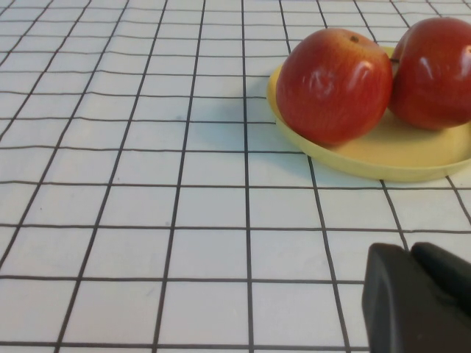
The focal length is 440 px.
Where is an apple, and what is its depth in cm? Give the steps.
Position in the image: (334, 84)
Edges: (306, 138), (362, 35)
Apparent span = sqrt((362 - 306)^2 + (138 - 35)^2) = 117 px
True span: about 8.1 cm
Depth = focal length * true span / apparent span = 440 * 8.1 / 117 = 30.5 cm
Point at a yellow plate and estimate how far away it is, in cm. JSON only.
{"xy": [396, 152], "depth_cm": 33.9}
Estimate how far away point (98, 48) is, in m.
0.474
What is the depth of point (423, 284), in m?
0.090
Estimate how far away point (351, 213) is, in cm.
29.5
